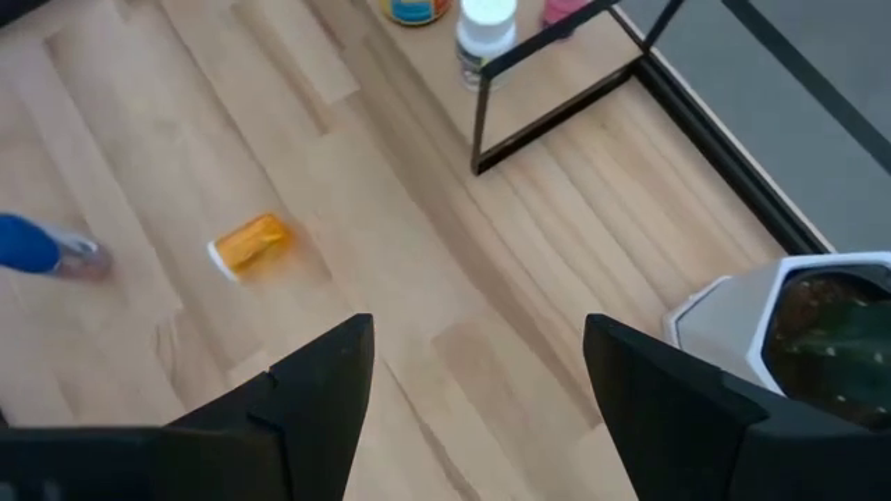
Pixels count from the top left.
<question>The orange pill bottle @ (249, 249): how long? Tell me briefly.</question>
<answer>Looks like 7.3 cm.</answer>
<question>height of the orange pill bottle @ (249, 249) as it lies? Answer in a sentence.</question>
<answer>Its top is 4.4 cm up.</answer>
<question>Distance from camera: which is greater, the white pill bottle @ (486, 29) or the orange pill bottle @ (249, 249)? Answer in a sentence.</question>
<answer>That would be the orange pill bottle.</answer>
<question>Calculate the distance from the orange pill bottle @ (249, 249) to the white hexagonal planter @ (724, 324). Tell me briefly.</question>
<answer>roughly 40.7 cm</answer>
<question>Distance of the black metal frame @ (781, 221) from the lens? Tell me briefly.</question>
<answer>Roughly 43.8 cm from the viewpoint.</answer>
